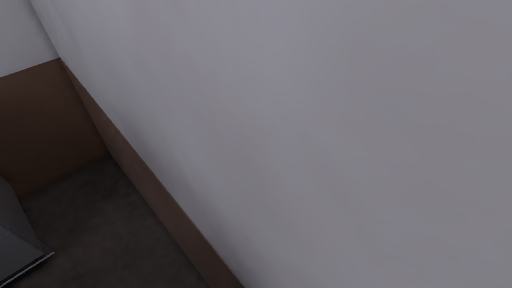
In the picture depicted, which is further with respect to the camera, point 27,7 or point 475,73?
point 27,7

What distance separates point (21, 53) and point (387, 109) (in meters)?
1.42

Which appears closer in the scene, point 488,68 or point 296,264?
point 488,68

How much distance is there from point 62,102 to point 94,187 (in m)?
0.52

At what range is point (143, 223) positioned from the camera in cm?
152.7

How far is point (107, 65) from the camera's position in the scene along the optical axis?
0.64m

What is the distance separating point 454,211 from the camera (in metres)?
0.17

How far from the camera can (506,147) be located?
0.427ft

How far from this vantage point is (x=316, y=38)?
17.8 cm

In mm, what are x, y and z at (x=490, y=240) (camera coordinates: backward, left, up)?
(-160, -131, -54)

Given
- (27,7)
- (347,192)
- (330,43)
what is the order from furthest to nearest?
1. (27,7)
2. (347,192)
3. (330,43)

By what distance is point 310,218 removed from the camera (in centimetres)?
30.1

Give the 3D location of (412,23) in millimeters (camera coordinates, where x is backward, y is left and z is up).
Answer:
(-133, -73, 56)

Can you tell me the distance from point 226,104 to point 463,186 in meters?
0.22

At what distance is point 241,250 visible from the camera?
58.7cm

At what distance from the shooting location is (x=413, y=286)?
231mm

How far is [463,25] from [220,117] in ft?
0.84

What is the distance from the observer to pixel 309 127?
0.23 metres

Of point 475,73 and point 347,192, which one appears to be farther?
point 347,192

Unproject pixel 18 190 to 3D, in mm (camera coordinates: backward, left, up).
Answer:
(-1493, 1241, -243)

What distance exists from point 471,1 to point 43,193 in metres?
1.96

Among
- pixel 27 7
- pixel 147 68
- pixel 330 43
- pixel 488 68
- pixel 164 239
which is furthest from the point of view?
pixel 164 239

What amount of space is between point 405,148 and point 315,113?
67 mm
